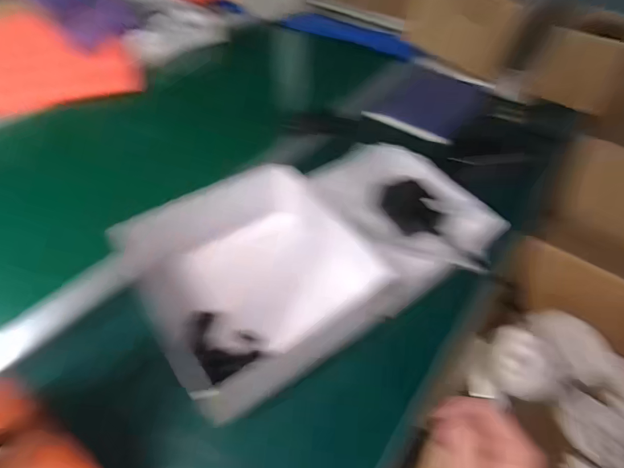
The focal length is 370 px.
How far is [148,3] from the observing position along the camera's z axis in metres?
0.90

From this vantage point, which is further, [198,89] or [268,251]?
[198,89]

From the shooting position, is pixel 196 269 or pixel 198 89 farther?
pixel 198 89

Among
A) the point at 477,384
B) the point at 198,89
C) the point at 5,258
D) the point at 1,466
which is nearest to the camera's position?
the point at 1,466

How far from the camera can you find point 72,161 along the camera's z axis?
874mm

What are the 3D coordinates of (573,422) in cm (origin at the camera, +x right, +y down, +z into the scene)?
(46.0, 33.3, 66.0)

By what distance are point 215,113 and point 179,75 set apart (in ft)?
0.47

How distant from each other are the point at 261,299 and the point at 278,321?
0.115ft

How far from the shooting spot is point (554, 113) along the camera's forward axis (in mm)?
732

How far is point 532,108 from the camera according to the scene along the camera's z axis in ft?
2.50

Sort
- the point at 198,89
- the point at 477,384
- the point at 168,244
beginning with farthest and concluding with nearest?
the point at 198,89 > the point at 477,384 > the point at 168,244

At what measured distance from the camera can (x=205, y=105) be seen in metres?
1.07

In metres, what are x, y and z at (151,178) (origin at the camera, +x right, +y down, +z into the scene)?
(-0.453, -0.157, 1.054)

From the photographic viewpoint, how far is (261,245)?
462mm

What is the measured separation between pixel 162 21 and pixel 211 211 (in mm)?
724

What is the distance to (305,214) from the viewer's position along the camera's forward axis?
18.26 inches

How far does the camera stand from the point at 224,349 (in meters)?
0.38

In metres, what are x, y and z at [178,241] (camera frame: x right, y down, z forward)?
(-0.153, 0.009, 0.430)

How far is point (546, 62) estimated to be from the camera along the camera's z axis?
0.80m

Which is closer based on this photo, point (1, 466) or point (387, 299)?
point (1, 466)

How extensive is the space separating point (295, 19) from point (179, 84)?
38.2cm

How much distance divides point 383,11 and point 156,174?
2.599 feet
